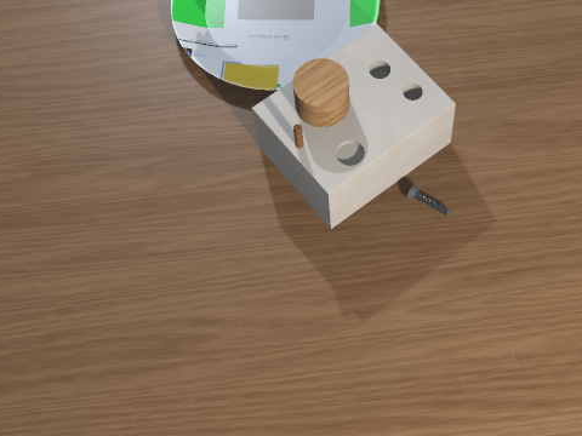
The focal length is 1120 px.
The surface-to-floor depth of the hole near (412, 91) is 1.7 centimetres.
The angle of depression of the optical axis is 64°.
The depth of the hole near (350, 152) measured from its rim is 0.5 centimetres.
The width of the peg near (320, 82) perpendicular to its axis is 4.1 centimetres.
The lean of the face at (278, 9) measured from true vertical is 90°.
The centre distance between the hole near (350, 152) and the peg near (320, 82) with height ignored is 4.7 centimetres.
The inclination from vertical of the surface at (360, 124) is 90°.
